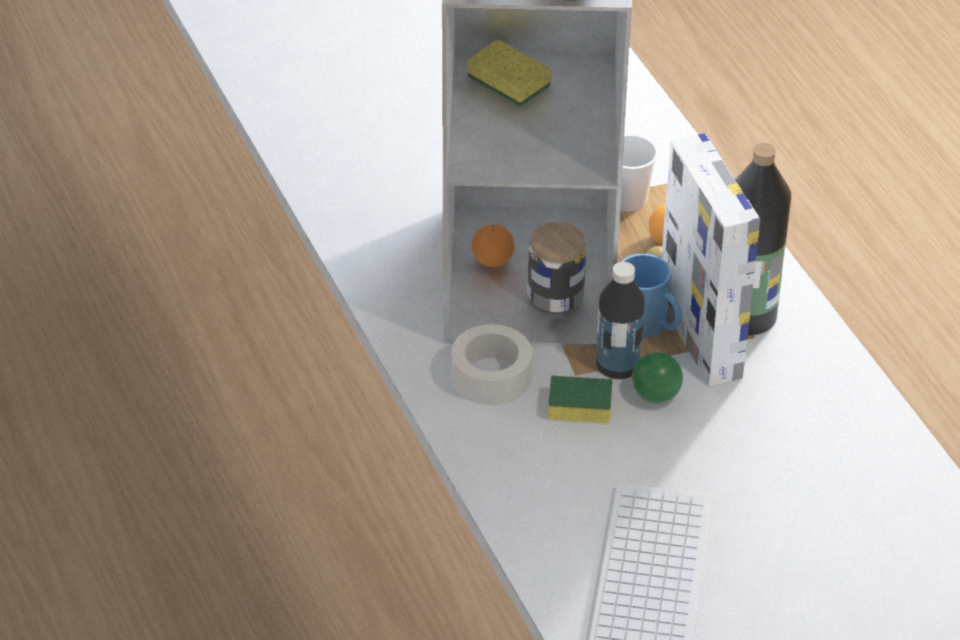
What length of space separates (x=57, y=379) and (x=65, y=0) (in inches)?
43.25

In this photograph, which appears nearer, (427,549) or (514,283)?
(514,283)

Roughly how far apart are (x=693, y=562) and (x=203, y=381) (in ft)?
4.471

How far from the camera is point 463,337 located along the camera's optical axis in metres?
3.665

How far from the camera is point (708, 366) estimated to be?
11.962 ft

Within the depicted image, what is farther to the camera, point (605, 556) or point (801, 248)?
point (801, 248)

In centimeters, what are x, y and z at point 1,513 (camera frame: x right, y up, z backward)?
(-79.1, -32.0, -429.2)

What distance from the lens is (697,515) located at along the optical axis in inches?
136.50

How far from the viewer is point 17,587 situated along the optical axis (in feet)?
13.705

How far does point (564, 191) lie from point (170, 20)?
5.269 ft

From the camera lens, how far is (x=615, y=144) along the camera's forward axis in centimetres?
357.2

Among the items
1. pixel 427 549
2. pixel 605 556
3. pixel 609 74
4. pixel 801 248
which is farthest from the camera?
pixel 801 248

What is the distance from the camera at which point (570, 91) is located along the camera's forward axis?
3.656 m

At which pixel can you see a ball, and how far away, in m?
(657, 377), 3.591 m

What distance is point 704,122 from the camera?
16.525ft

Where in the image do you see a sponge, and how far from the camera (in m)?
(580,399), 3.598 m

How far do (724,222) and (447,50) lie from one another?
0.435 metres

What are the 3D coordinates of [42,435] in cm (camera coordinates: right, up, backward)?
(-74.5, -19.7, -442.1)

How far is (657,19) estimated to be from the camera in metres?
5.273
